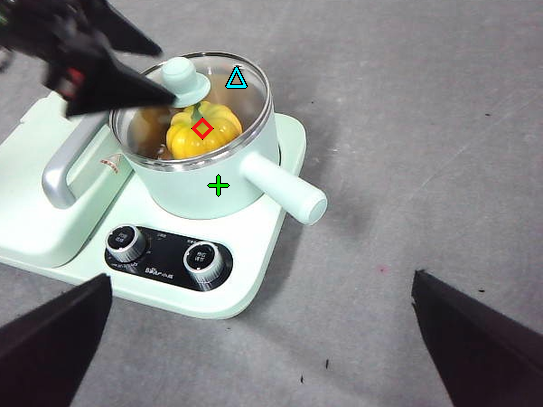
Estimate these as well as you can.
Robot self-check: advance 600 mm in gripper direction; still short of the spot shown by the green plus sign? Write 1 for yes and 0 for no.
0

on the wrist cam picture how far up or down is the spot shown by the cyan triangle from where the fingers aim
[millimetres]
27 up

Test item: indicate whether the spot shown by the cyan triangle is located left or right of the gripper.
left

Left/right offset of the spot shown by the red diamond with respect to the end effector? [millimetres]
61 to the left

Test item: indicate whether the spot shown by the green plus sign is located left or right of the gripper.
left

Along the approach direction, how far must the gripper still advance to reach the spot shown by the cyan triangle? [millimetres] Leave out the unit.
334

